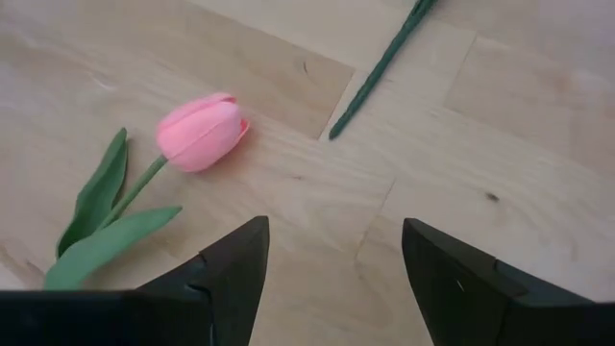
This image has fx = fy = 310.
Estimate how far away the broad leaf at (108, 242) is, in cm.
15.0
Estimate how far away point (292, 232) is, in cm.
16.3
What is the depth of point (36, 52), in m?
0.21
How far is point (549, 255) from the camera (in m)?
0.14
